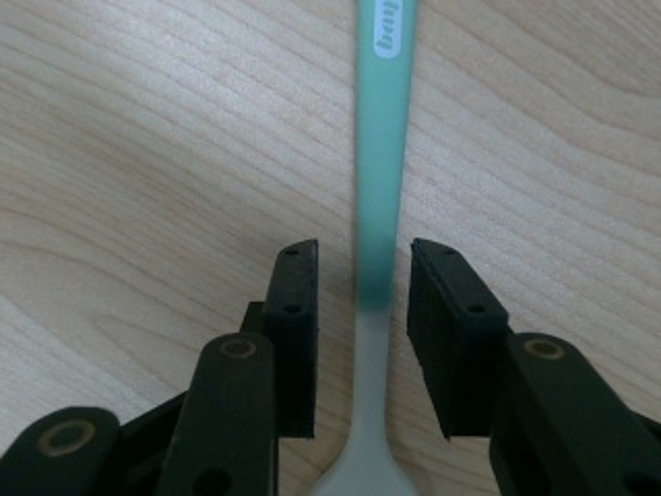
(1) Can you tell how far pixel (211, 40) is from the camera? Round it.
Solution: It's roughly 0.12 m from the lens.
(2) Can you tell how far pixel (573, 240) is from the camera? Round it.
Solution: It's roughly 0.13 m from the lens.
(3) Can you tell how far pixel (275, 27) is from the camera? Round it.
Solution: It's roughly 0.12 m from the lens.
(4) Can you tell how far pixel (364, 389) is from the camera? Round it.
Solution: It's roughly 0.12 m from the lens.
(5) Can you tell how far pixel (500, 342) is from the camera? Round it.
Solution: It's roughly 0.07 m from the lens.
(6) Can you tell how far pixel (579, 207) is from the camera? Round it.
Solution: It's roughly 0.12 m from the lens.
